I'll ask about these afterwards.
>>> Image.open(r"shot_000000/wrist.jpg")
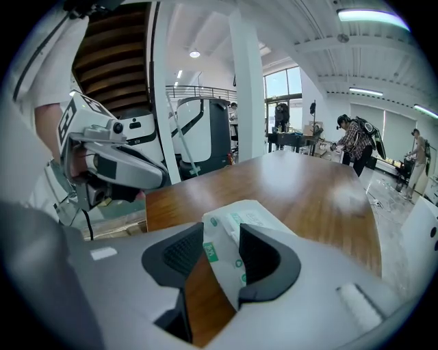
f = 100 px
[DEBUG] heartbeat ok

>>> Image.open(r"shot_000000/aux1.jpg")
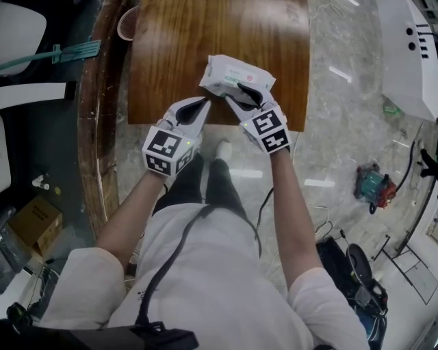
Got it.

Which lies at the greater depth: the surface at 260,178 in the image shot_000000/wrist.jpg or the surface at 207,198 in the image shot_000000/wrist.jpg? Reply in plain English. That's the surface at 260,178 in the image shot_000000/wrist.jpg.
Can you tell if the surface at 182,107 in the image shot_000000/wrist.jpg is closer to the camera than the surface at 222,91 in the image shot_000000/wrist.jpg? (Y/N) Y
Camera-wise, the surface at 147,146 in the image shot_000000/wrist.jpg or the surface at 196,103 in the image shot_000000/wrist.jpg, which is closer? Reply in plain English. That's the surface at 196,103 in the image shot_000000/wrist.jpg.
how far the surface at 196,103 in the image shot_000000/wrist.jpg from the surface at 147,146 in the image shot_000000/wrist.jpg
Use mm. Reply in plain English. 900 mm
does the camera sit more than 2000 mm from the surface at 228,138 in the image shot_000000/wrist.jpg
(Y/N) N
